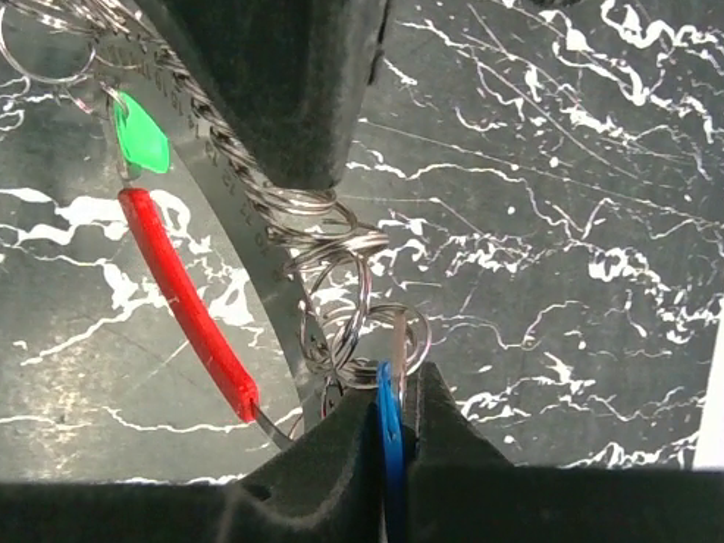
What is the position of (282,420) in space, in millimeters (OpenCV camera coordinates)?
(-40, 77, 332)

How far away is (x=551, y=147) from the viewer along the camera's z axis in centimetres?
40.7

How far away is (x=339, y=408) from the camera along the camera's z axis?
0.108 metres

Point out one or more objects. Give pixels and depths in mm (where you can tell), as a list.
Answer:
- small end ring (37,27)
- keyring (345,313)
- blue key (392,430): 97 mm
- red key (190,298)

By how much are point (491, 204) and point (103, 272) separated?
0.719 feet

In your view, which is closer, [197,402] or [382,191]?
[197,402]

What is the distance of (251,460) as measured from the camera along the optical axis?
0.325 m

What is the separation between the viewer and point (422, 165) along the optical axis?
0.357 metres

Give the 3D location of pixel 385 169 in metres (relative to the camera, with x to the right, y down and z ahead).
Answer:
(0.014, -0.054, 0.344)

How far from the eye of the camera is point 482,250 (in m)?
0.387

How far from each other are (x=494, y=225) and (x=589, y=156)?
0.098 m

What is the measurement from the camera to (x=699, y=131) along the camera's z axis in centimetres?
49.5

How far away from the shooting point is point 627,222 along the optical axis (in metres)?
0.459

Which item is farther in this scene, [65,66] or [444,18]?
[444,18]

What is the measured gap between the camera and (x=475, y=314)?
391mm

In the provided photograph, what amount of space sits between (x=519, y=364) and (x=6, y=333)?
29.1 centimetres

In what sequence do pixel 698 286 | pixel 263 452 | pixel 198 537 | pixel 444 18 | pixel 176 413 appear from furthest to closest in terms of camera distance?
pixel 698 286
pixel 444 18
pixel 263 452
pixel 176 413
pixel 198 537
